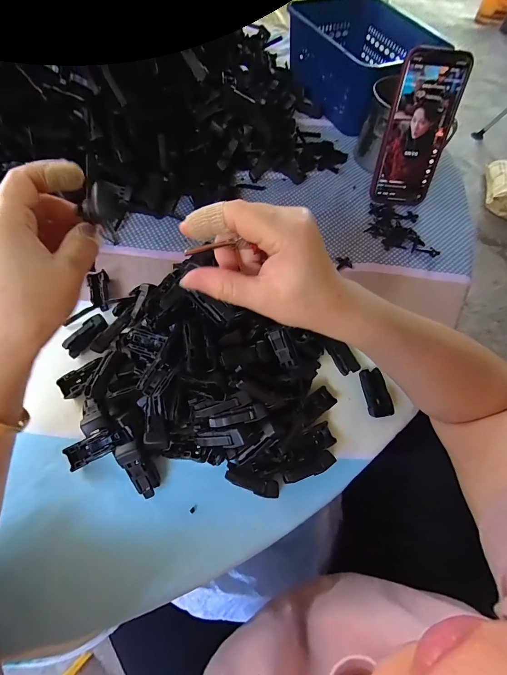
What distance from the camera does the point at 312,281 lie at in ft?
0.637

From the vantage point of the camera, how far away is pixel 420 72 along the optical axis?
0.361 m

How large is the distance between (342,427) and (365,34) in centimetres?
73.1

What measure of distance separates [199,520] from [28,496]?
0.144m

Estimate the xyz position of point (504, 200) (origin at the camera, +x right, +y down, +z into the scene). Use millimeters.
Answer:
(1241, -678, 1539)

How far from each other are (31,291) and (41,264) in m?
0.018

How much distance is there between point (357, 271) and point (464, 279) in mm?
135

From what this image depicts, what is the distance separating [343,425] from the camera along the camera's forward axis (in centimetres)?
29.7

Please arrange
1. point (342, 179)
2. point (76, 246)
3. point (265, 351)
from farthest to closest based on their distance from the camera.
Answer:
point (342, 179) → point (265, 351) → point (76, 246)

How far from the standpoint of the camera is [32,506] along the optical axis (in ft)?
0.849

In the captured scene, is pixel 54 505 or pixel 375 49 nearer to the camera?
pixel 54 505

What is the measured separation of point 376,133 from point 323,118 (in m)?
0.161

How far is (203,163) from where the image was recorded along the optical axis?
1.342 ft

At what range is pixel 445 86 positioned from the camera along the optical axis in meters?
0.369

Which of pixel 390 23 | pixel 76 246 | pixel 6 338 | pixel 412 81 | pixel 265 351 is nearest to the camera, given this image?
pixel 6 338

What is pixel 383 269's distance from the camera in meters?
0.378

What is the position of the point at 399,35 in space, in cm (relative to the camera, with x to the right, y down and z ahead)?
(25.4, -52.6, 54.3)

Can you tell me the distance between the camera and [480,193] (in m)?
1.848

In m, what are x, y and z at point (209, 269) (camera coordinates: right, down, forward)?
(-0.028, -0.043, 0.198)

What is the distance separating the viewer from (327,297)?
0.667 feet

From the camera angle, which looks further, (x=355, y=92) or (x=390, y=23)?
(x=390, y=23)

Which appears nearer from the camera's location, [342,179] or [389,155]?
[389,155]

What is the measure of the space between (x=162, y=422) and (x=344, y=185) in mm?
408
